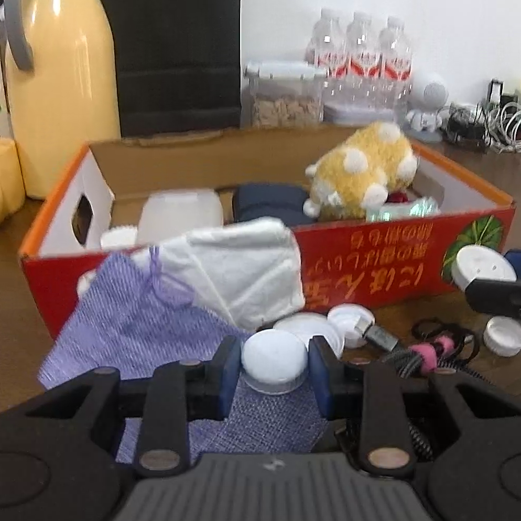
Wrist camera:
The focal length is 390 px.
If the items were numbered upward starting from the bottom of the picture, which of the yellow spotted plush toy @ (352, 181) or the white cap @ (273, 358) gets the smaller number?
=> The white cap
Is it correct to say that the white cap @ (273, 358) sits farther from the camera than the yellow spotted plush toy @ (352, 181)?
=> No
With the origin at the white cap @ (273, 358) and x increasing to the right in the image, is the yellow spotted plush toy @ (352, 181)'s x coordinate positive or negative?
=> Positive
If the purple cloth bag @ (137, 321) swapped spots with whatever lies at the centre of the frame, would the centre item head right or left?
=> Left
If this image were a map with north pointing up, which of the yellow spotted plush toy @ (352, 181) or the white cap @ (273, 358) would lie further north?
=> The yellow spotted plush toy
